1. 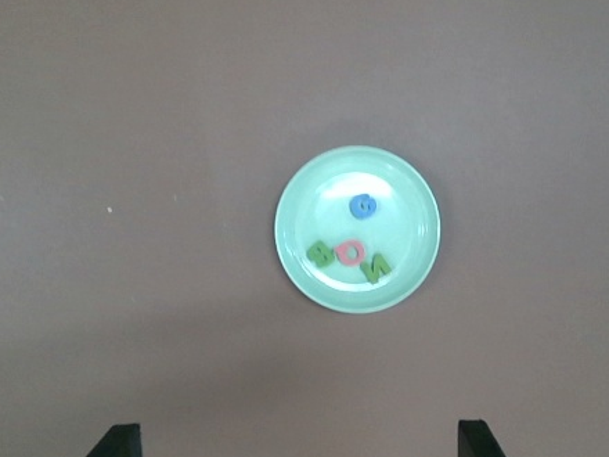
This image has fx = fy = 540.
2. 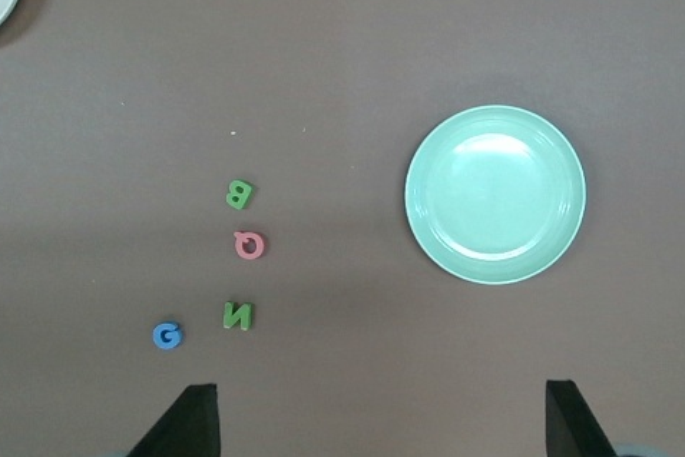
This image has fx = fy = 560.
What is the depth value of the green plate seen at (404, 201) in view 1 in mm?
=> approx. 662 millimeters
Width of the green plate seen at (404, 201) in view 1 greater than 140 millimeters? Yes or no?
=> yes
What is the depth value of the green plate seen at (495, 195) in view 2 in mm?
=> approx. 631 millimeters
